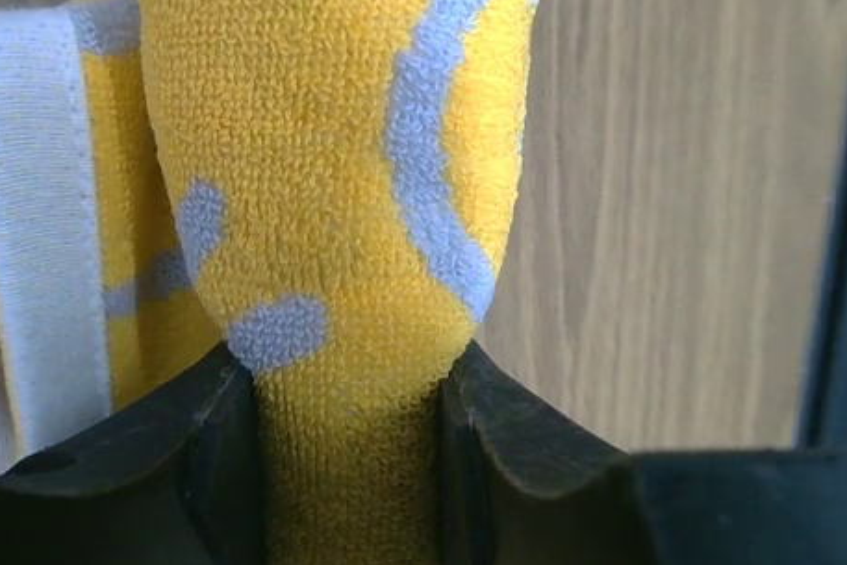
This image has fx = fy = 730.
finger-to-towel located at 251,149 gap ... 6.3 centimeters
